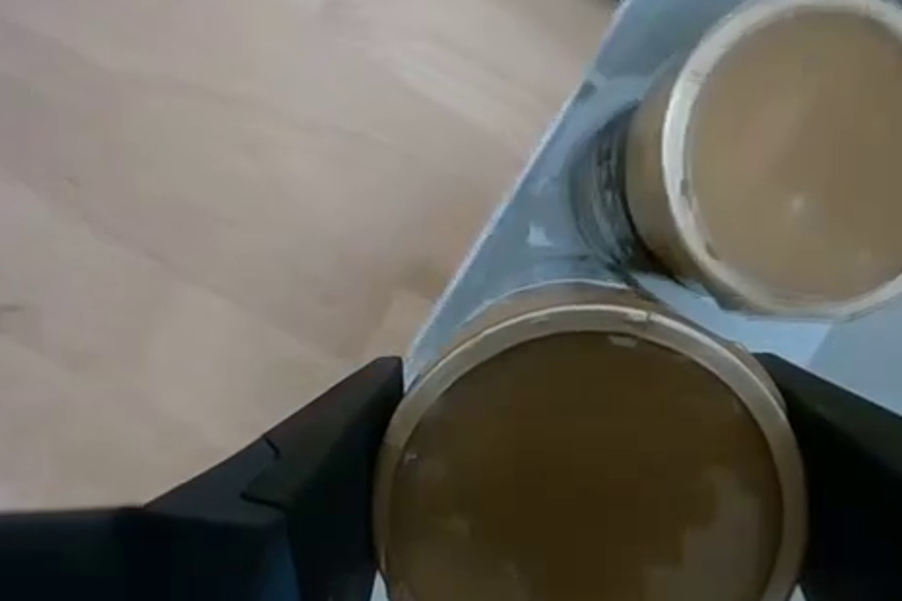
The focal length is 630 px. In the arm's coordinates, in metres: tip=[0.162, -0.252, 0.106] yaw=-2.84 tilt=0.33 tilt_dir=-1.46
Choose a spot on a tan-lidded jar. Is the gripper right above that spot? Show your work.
Tan-lidded jar: pixel (586, 458)
Spot straight below the gripper: (578, 384)
Gap right in the image ≈ -0.004 m
Gap up in the image ≈ -0.003 m
Image right, in the arm's axes = (cos(yaw), sin(yaw)) = (cos(-2.84), sin(-2.84)) = (-0.955, -0.297)
Image up, in the arm's axes = (-sin(yaw), cos(yaw)) = (0.297, -0.955)
Move = gap right × image right + gap up × image up = -0.004 × (-0.955, -0.297) + (-0.003) × (0.297, -0.955) = (0.003, 0.004) m
Goal = tip + move = (0.162, -0.252) + (0.003, 0.004) = (0.165, -0.248) m
Length of the move = √(0.003² + 0.004²) = 0.005 m
Lined up (within 0.02 m)? 0.005 < 0.02, so yes
